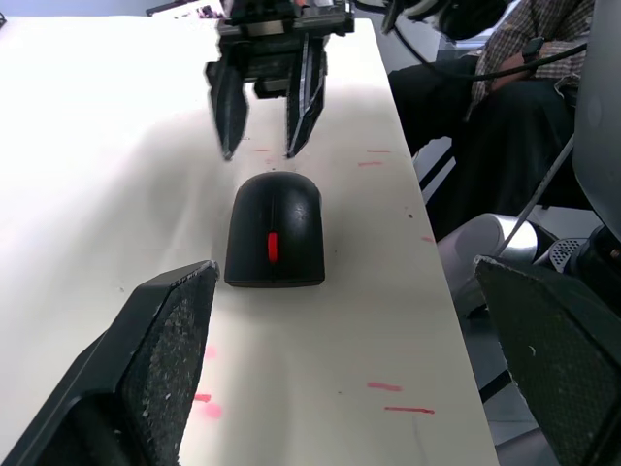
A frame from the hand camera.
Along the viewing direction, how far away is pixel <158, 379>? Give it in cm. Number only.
6.5
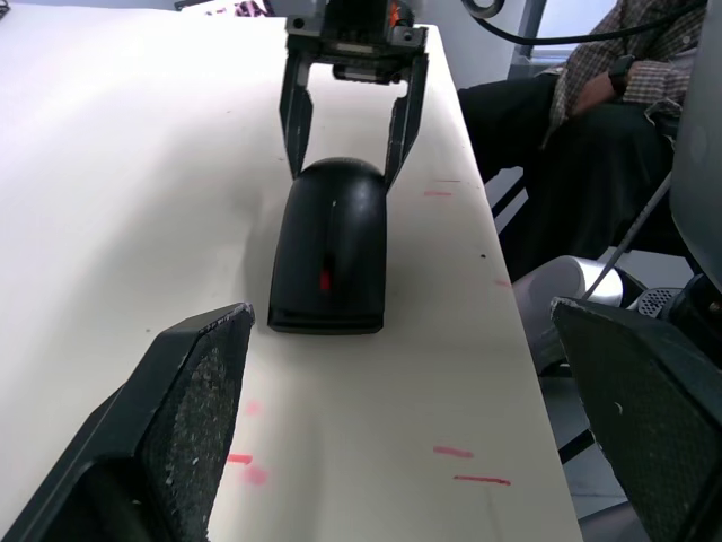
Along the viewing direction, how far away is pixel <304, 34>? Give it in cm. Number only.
23.4
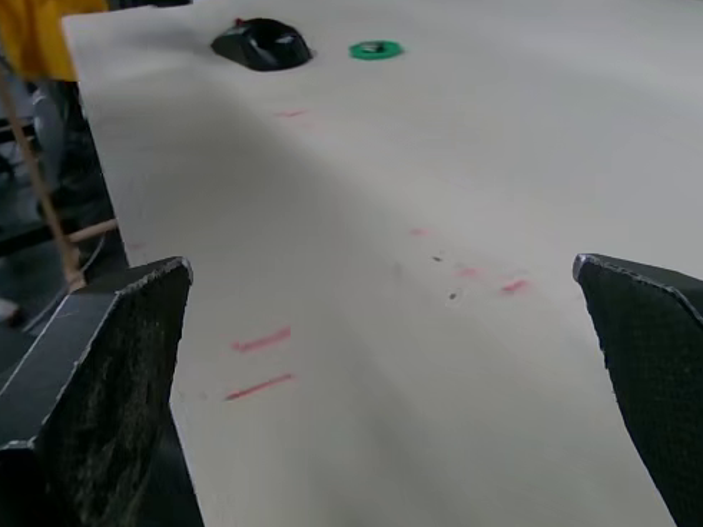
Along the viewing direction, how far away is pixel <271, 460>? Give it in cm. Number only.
16.7
